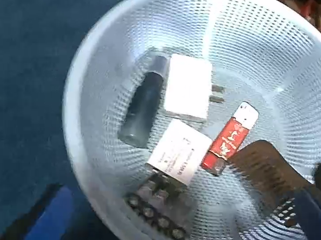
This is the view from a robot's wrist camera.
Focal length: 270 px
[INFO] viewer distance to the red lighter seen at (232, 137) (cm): 25.3
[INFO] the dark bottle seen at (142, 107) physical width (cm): 2.4
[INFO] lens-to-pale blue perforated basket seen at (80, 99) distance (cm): 17.2
